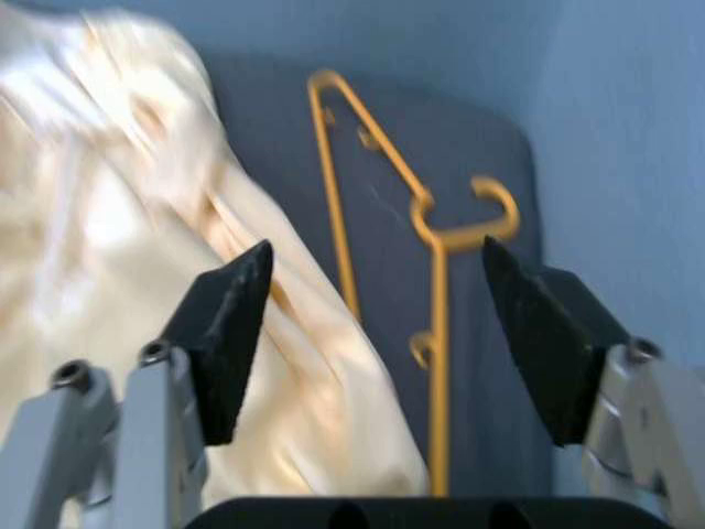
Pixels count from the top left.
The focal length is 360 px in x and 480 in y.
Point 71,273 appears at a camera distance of 31.0 centimeters.
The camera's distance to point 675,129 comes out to 22.6 centimeters.
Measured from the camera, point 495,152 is 47.2 centimeters away.
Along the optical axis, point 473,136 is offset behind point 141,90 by 6.9 centimeters.
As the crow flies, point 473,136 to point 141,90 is 41.8 centimeters.
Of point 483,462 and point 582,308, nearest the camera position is point 582,308.
